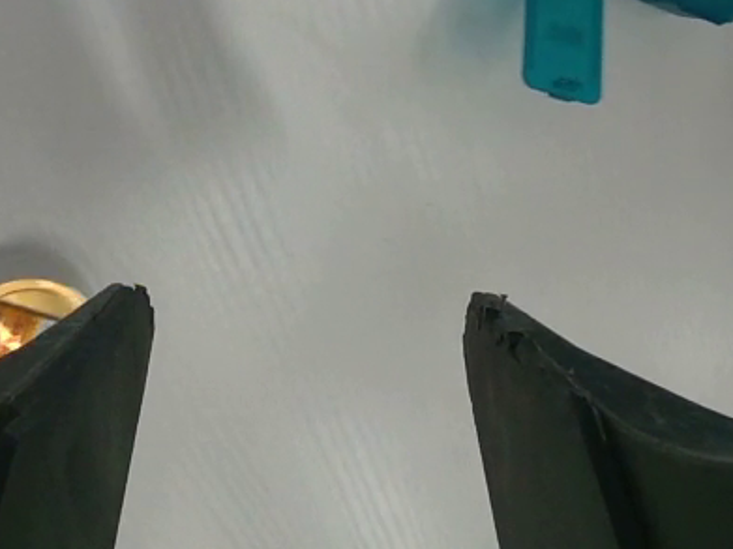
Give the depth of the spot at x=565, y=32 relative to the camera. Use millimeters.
approximately 210 millimeters
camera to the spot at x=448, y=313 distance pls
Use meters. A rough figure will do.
approximately 0.27 meters
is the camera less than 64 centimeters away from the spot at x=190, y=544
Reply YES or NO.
YES
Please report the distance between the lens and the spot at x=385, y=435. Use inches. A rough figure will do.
approximately 11 inches
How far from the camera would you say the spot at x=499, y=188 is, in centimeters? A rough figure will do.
approximately 26 centimeters
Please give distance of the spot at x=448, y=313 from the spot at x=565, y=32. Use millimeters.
approximately 109 millimeters
